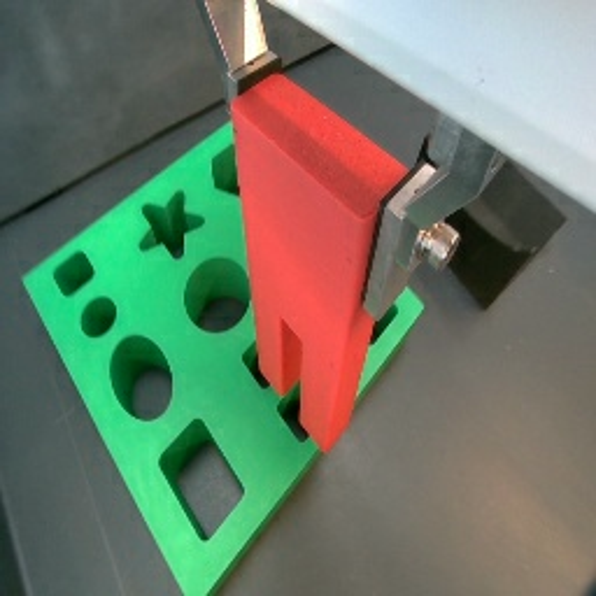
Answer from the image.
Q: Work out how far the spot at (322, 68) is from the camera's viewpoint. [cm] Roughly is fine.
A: 48 cm
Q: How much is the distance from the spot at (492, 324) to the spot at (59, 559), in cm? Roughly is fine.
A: 39 cm
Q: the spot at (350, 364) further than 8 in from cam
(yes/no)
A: No
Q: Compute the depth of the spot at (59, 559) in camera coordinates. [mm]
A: 259 mm
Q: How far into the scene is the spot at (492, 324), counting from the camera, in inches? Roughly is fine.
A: 14 in
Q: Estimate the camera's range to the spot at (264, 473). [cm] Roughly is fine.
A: 24 cm
